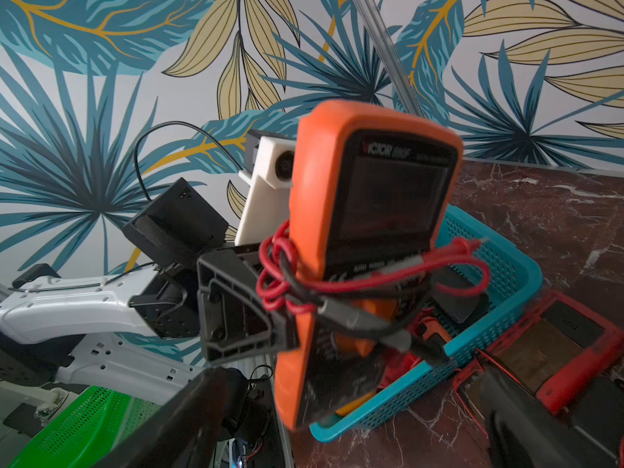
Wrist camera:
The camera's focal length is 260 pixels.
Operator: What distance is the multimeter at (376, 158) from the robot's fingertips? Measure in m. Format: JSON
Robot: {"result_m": 0.077}
